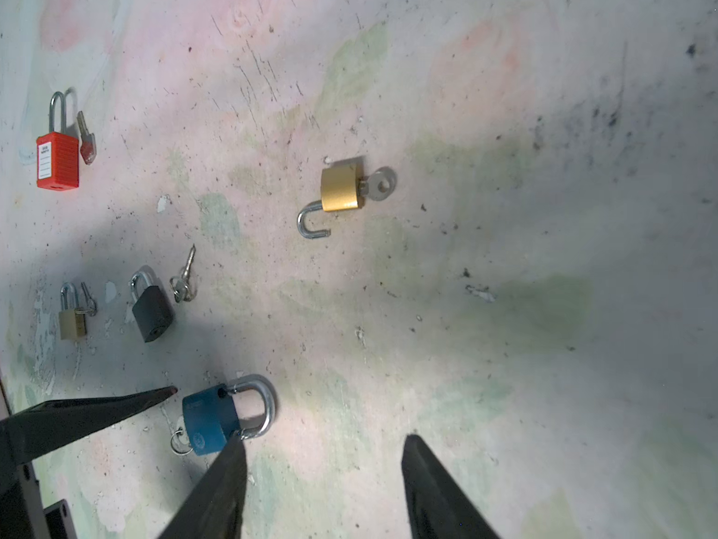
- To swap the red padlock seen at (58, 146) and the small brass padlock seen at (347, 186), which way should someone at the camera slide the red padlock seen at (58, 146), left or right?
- right
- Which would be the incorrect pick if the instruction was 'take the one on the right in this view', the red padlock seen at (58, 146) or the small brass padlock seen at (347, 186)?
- the red padlock
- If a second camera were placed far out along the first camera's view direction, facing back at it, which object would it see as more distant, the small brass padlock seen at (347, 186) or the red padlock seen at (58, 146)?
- the small brass padlock
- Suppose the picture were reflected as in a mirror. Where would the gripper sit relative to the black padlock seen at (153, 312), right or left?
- left
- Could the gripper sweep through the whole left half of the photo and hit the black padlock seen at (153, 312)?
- yes
